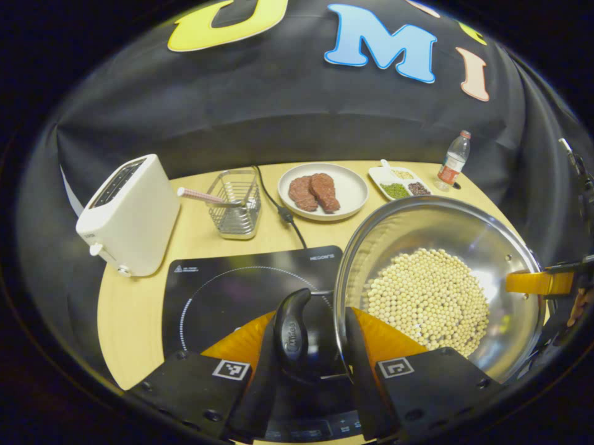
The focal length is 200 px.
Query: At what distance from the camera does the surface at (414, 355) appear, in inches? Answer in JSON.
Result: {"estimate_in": 2.3}
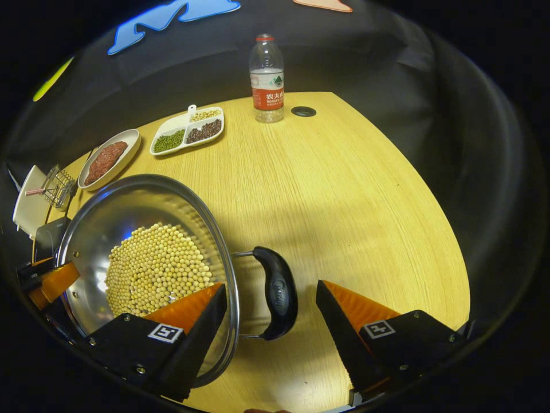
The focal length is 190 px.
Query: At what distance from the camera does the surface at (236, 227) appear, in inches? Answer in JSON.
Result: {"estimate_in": 8.4}
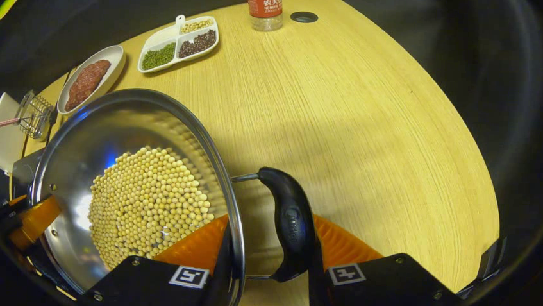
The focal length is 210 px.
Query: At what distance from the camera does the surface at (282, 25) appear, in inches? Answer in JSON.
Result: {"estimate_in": 12.2}
